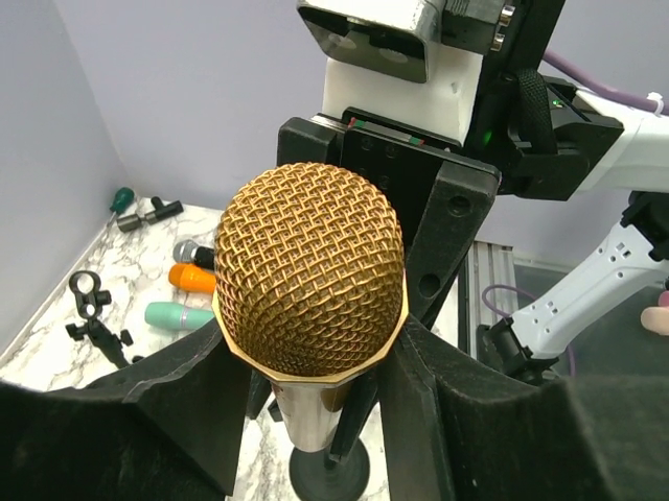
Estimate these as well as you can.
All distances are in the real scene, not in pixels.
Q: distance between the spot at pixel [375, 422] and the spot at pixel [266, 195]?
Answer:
Estimated: 58 centimeters.
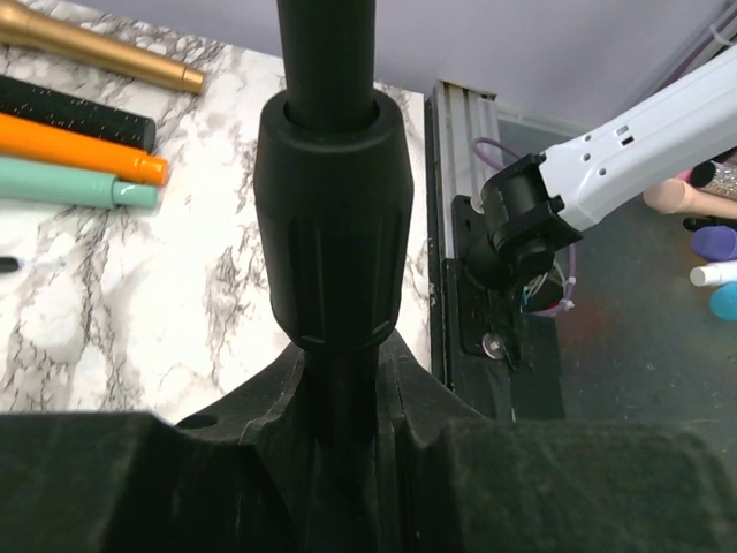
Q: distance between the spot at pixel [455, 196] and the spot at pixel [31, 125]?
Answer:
Estimated: 44 centimeters.
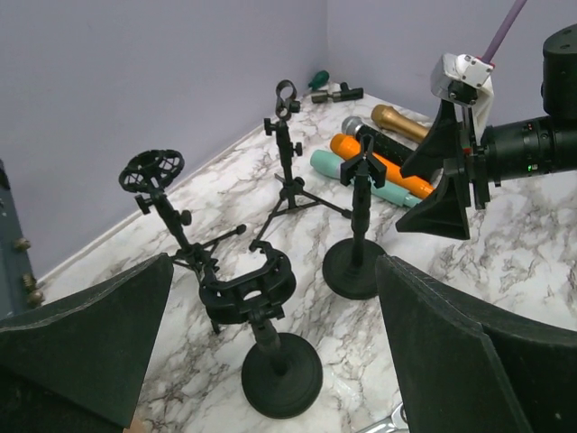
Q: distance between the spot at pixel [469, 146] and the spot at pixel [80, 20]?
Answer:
Estimated: 53 centimeters.
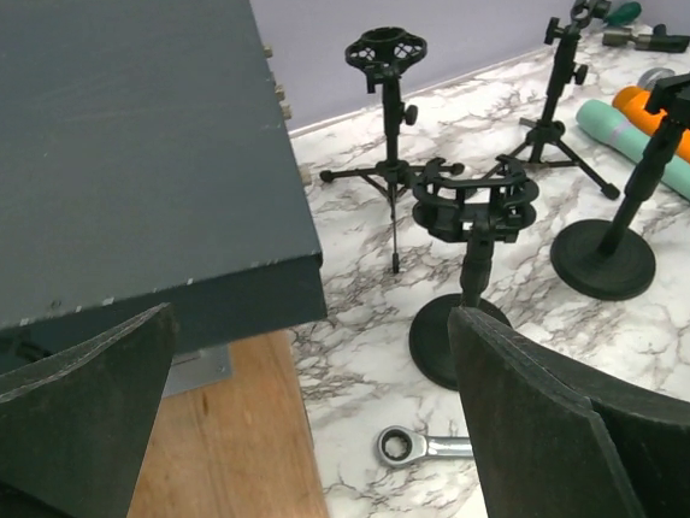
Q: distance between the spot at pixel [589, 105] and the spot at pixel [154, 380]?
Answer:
Estimated: 71 centimeters.
